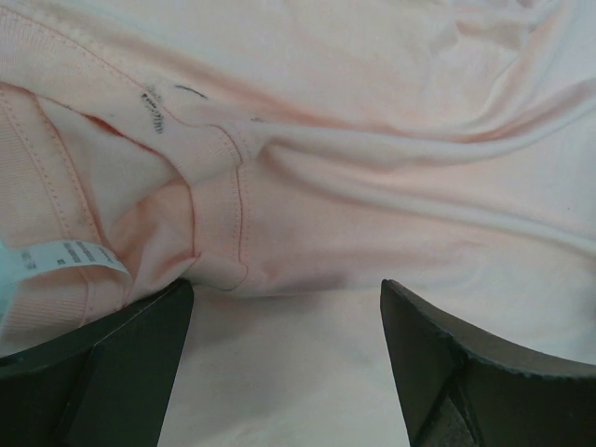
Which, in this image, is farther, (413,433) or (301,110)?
(301,110)

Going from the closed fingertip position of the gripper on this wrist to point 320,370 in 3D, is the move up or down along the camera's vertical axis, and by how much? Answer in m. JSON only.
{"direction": "down", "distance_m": 0.049}

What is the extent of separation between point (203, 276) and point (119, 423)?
0.064m

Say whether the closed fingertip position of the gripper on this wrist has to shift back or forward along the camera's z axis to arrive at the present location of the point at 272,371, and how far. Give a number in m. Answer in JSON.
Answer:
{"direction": "forward", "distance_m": 0.026}

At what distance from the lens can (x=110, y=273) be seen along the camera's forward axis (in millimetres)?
120

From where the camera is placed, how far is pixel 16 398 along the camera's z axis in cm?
5.7

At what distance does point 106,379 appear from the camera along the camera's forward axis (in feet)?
0.272

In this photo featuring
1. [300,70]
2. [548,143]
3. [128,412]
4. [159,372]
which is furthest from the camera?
[548,143]

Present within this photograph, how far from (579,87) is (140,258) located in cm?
30.4

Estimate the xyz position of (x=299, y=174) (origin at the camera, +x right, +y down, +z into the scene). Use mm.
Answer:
(-2, -24, 165)

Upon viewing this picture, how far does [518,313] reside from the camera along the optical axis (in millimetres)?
256

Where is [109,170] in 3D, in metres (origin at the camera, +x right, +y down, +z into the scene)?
(-0.065, -0.019, 0.121)

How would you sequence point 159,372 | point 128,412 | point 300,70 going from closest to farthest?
point 128,412, point 159,372, point 300,70

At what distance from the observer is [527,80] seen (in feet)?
0.750

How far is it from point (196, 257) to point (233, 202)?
0.028m

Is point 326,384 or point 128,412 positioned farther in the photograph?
point 326,384

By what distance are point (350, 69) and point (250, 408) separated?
0.168 meters

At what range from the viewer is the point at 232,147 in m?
0.143

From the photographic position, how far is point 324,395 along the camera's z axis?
18.8cm

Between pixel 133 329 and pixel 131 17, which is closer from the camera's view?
pixel 133 329

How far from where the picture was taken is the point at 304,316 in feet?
0.586

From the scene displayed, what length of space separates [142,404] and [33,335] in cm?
4.0

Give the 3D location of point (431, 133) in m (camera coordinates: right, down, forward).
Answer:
(0.070, -0.051, 0.199)

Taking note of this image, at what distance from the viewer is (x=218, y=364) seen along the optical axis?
0.529 ft

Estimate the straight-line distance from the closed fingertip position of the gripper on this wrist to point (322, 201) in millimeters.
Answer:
48

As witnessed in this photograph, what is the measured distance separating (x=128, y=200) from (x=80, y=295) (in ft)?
0.114

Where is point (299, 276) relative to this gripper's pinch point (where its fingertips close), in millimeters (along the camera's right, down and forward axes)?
(6, -1, 22)
